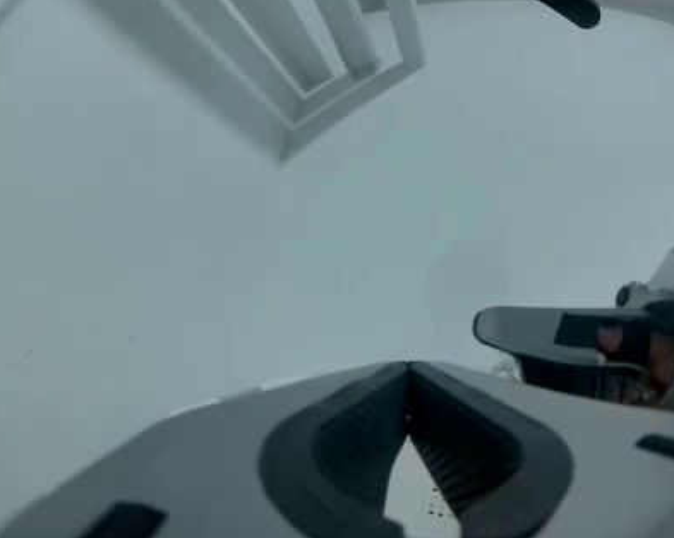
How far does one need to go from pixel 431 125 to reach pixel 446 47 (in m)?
0.44

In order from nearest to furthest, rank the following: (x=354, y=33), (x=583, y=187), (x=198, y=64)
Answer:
1. (x=583, y=187)
2. (x=198, y=64)
3. (x=354, y=33)

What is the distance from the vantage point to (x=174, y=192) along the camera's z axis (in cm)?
64.8

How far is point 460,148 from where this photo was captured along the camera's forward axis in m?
0.67

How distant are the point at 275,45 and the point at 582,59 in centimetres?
119.7

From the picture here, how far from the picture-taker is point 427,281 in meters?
0.66

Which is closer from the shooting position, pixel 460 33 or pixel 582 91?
pixel 582 91

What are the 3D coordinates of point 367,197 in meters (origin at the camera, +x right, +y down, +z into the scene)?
(0.091, -0.222, 0.786)

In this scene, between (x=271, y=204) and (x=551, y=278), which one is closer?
(x=551, y=278)

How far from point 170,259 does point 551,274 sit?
0.98 m

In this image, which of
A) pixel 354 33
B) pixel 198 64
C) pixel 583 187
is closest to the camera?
pixel 583 187

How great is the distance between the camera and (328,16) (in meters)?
0.65

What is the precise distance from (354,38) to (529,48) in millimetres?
681

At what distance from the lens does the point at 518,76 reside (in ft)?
1.97

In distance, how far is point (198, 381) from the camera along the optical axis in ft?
2.46

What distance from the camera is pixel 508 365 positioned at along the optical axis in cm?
47.2

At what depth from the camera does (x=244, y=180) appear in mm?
851

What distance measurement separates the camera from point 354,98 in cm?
90.2

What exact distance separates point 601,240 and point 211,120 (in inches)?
45.16

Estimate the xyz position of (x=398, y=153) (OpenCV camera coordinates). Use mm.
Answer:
(188, -374, 764)

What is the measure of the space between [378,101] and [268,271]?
73.9 centimetres

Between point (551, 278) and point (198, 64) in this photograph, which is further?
point (198, 64)

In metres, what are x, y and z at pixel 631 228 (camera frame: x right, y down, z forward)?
(0.757, -0.084, 0.394)
